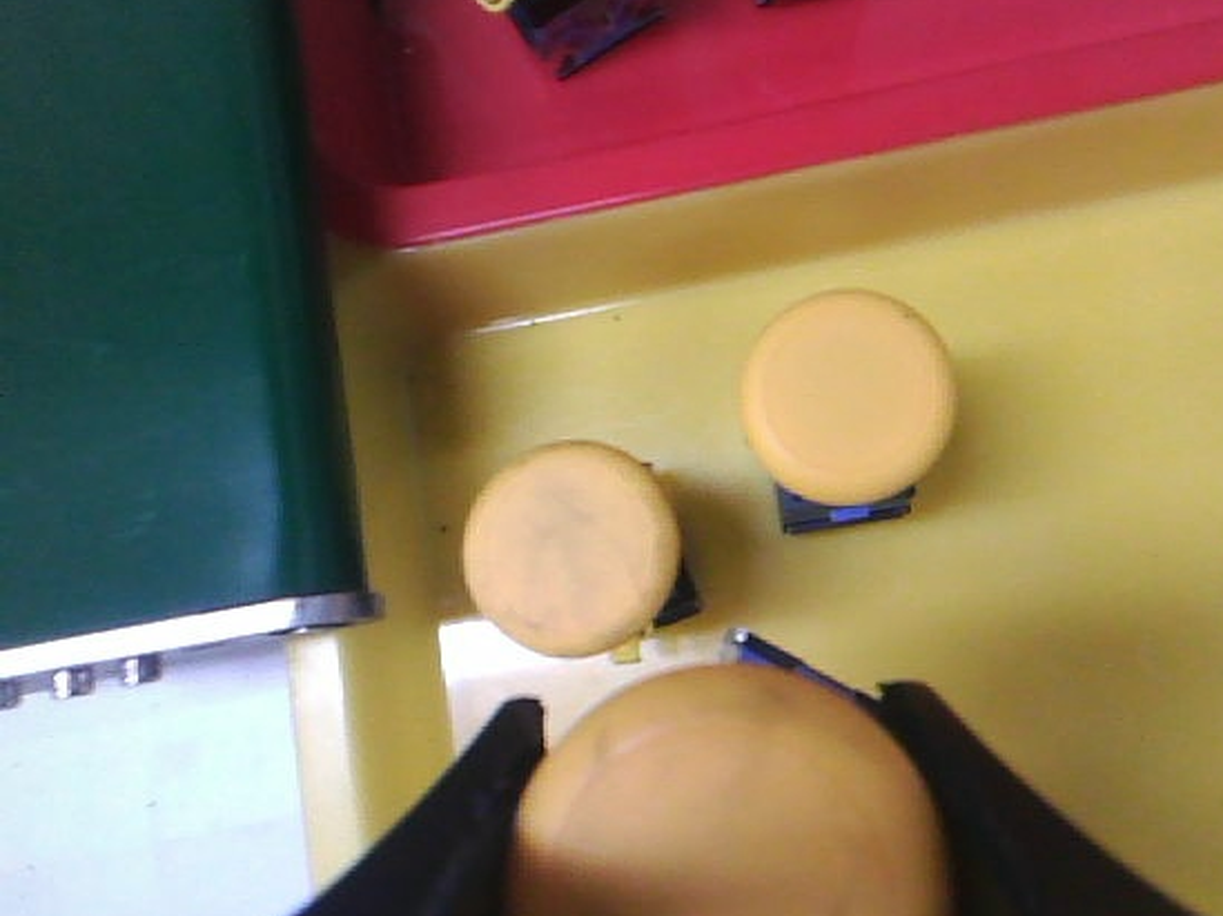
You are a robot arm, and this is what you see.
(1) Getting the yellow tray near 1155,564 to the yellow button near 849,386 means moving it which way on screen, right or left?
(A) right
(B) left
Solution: (B) left
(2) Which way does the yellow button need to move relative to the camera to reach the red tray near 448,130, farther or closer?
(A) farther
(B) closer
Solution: (A) farther
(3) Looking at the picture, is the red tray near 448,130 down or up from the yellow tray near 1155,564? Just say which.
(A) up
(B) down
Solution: (A) up
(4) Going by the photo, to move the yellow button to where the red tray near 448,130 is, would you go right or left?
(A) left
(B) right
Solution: (A) left
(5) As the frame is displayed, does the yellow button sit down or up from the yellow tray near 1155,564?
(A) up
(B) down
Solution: (A) up
